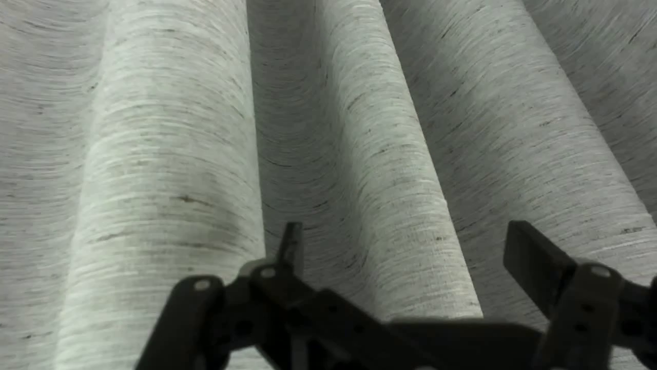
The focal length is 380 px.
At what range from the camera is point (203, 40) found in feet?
0.709

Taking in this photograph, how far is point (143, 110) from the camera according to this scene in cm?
18.7

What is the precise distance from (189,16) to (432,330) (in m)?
0.211

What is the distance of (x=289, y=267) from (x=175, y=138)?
10.1 cm

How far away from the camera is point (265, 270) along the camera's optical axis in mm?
115

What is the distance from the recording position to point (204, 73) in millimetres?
207

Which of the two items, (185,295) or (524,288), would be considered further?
(524,288)

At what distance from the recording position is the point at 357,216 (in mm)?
255

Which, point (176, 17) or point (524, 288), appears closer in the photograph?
point (524, 288)

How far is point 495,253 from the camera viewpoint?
30.9cm

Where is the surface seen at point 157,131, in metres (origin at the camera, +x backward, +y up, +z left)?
(-0.183, 0.027, 0.084)

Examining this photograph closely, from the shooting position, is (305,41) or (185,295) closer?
(185,295)

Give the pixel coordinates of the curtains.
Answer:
(400, 195)

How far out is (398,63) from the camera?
0.304m

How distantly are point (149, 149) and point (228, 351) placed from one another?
0.109m

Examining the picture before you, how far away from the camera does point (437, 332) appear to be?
0.301ft

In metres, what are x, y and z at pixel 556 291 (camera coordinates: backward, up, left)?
(-0.125, -0.035, -0.075)
